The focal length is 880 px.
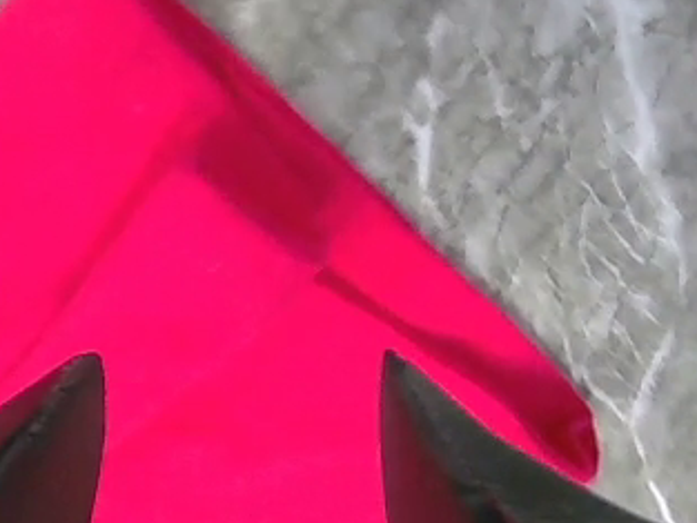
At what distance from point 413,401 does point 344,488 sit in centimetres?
13.1

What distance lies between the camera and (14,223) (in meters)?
0.209

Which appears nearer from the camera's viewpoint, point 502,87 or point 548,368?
point 502,87

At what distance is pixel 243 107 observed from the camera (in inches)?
8.24

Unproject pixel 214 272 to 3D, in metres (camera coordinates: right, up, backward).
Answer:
(-0.033, -0.003, -0.215)

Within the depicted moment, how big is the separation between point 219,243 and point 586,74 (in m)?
0.099

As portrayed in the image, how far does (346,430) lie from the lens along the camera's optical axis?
0.238 m

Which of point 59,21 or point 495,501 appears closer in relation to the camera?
point 495,501

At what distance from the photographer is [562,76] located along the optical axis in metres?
0.219

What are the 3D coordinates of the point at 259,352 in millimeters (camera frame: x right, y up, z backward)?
(-24, -24, -227)

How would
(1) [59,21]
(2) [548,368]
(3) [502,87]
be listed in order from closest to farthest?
(1) [59,21] → (3) [502,87] → (2) [548,368]

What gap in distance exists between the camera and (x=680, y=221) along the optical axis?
23.5cm

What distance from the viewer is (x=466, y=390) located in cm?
23.6

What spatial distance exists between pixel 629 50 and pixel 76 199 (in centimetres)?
13.9

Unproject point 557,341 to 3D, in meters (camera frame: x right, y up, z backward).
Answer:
(0.056, -0.022, -0.242)

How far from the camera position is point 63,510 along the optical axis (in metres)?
0.117

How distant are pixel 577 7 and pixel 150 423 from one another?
151 millimetres

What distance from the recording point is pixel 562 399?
0.244m

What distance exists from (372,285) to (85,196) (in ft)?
0.249

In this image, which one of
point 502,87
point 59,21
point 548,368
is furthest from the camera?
point 548,368

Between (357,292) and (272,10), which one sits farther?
(357,292)

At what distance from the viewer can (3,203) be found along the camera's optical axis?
0.207m

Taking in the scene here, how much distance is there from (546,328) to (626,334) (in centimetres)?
2.2
